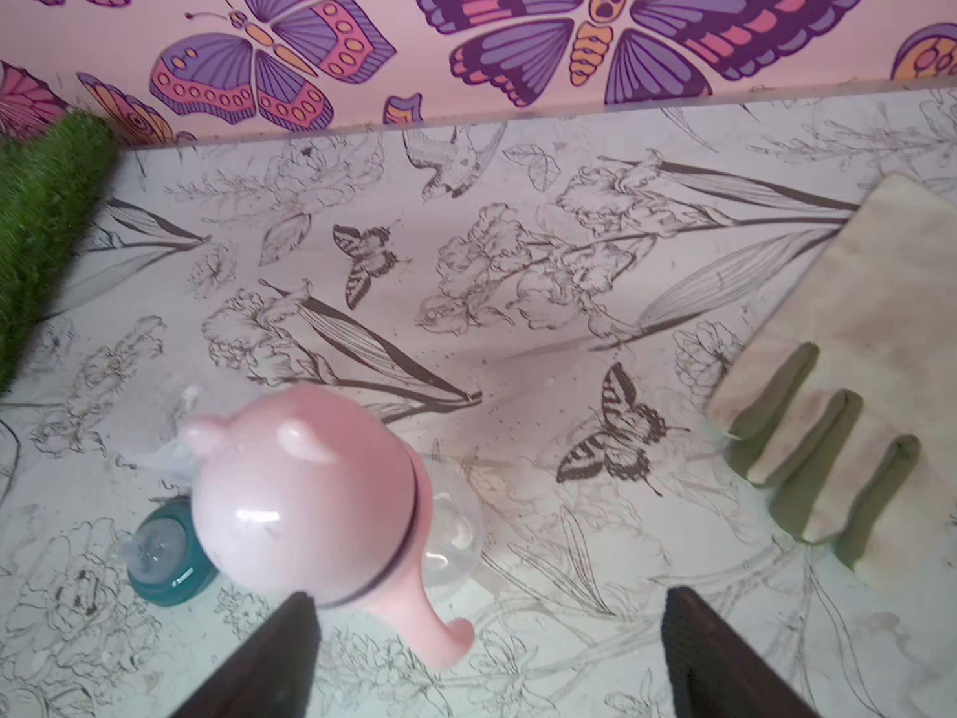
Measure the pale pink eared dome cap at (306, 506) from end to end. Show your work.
Actual span ≈ 7.0 cm
Edge pixels: (272, 395), (335, 600)
Span in the image = √((335 − 272)² + (600 − 395)²) = 214 px
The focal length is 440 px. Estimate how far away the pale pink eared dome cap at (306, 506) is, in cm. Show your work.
Depth = focal length × actual span ÷ span in the image = 440 × 7.0 ÷ 214 = 14.4 cm
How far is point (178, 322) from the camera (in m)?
0.416
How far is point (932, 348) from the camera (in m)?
0.271
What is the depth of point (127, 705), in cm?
29.0
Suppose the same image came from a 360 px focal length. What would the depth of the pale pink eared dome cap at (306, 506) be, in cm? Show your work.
Depth = focal length × actual span ÷ span in the image = 360 × 7.0 ÷ 214 = 11.8 cm
